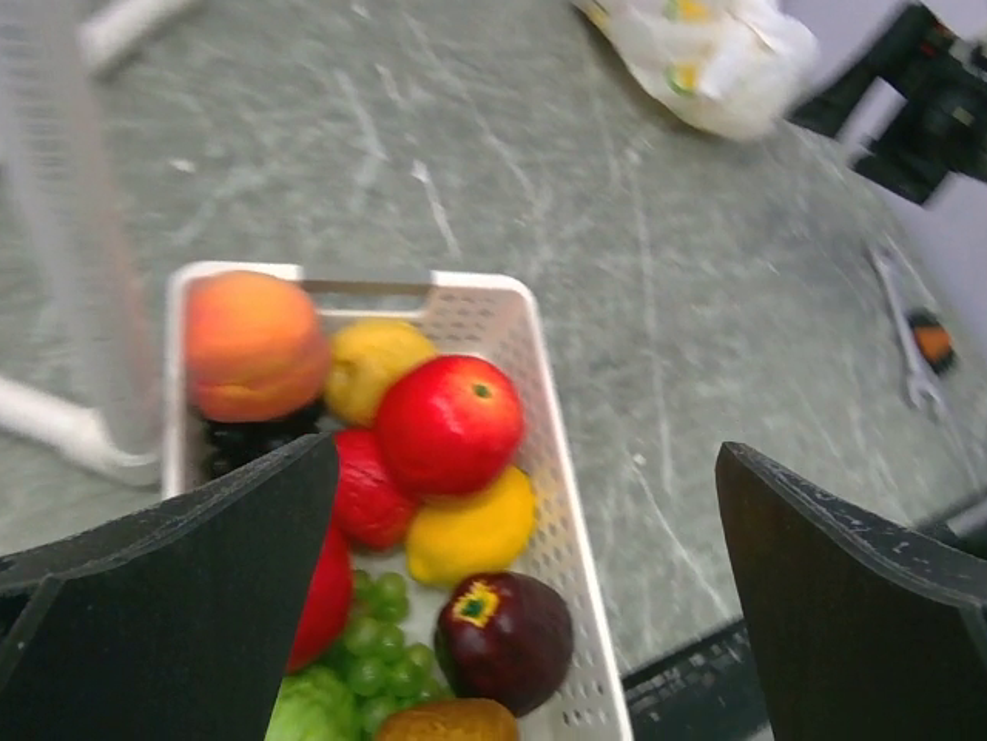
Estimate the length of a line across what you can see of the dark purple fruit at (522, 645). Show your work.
Actual size ≈ 7.3 cm
Opposite edges: (439, 618), (569, 661)
Apparent size = √((569 − 439)² + (661 − 618)²) = 137 px
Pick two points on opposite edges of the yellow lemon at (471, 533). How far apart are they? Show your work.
Actual size ≈ 8.1 cm
Opposite edges: (408, 563), (535, 504)
Apparent size = √((535 − 408)² + (563 − 504)²) = 140 px
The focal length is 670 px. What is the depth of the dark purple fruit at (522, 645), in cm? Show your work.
Distance from the camera = focal length × actual size / apparent size = 670 × 7.3 / 137 = 35.7 cm
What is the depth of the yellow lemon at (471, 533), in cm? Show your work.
Distance from the camera = focal length × actual size / apparent size = 670 × 8.1 / 140 = 38.8 cm
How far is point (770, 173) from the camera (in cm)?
76.2
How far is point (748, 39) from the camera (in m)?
0.64
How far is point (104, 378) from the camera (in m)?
0.27
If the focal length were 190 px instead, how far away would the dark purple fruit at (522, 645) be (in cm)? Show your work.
Distance from the camera = focal length × actual size / apparent size = 190 × 7.3 / 137 = 10.1 cm
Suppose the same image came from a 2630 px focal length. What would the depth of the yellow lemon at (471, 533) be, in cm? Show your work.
Distance from the camera = focal length × actual size / apparent size = 2630 × 8.1 / 140 = 152.2 cm
